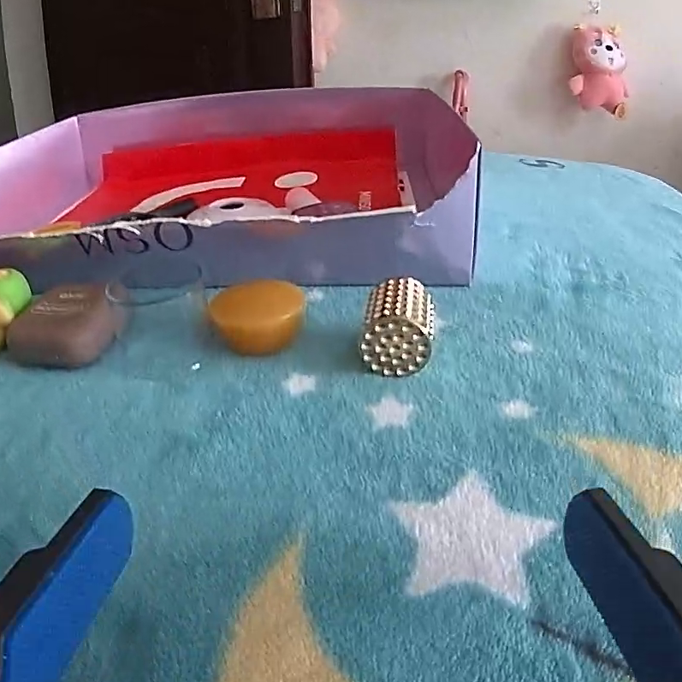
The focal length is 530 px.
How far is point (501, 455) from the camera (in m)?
0.147
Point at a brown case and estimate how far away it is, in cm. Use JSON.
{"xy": [63, 328], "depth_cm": 18.4}
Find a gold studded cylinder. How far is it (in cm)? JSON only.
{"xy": [399, 328], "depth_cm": 17.3}
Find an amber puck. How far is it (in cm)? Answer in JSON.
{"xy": [256, 315], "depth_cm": 18.9}
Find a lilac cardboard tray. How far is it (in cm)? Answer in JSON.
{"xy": [448, 238], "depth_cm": 21.9}
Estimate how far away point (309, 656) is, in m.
0.099
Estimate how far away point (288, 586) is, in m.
0.114
